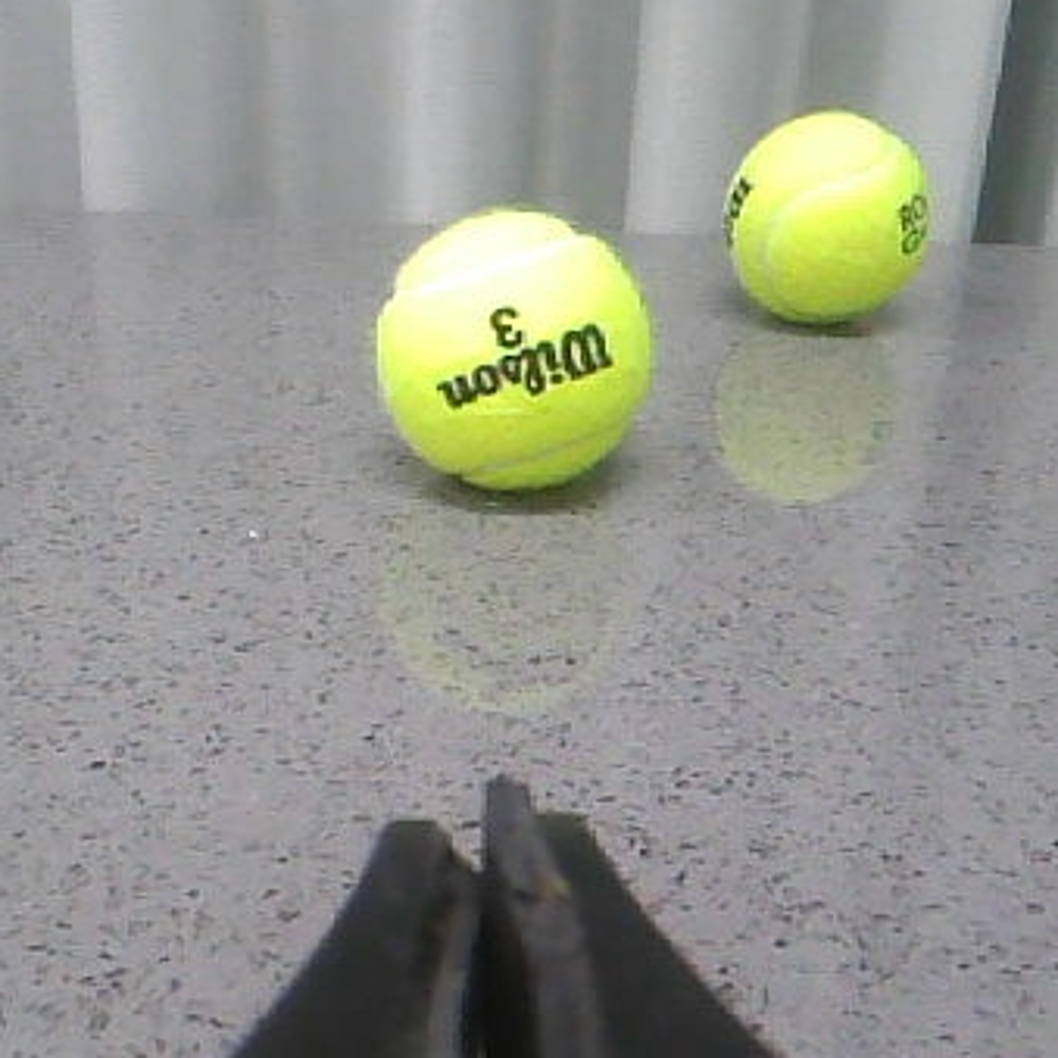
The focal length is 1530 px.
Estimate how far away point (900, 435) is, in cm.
42.5
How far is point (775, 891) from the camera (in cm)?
24.0
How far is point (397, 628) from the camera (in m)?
0.32
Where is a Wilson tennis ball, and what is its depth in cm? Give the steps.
Location: (510, 351)
Edge pixels: (514, 210), (514, 488)
Size in pixels = 488 - 210 = 278 px
Physical size ≈ 6.6 cm
Distance = focal length · physical size / size in pixels = 1530 · 6.6 / 278 = 36.3 cm
